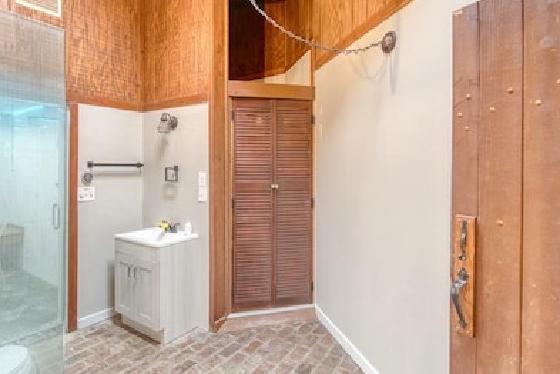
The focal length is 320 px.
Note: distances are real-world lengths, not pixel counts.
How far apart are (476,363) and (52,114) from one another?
88.5 inches

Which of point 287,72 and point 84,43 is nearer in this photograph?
point 84,43

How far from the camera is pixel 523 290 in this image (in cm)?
121

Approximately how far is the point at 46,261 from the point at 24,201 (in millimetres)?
367

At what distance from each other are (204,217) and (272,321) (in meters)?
1.17

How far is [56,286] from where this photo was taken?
1.66 meters

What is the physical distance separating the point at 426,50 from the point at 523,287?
1196mm

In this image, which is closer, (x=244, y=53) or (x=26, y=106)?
(x=26, y=106)

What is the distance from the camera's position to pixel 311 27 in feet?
10.8

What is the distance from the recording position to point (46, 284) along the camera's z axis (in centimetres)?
161

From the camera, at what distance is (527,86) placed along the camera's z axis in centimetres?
116

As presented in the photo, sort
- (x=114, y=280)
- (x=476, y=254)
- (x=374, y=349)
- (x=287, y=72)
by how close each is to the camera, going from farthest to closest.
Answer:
(x=287, y=72) > (x=114, y=280) > (x=374, y=349) > (x=476, y=254)

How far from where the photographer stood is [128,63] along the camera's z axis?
9.75 ft

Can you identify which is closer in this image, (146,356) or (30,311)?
(30,311)

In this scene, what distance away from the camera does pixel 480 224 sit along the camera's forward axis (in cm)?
133

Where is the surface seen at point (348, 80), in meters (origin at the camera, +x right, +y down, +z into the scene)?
(0.50, -0.86, 2.61)

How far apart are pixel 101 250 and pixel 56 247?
4.19 ft

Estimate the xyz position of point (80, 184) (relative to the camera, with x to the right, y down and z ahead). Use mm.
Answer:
(-1838, -24, 2625)

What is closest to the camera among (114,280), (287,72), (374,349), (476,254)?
(476,254)

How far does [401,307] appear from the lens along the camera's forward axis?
6.86 feet

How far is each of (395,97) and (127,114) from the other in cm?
245

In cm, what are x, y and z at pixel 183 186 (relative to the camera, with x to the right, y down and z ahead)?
(-96, -2, 294)

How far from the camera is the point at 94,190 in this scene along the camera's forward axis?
275 cm
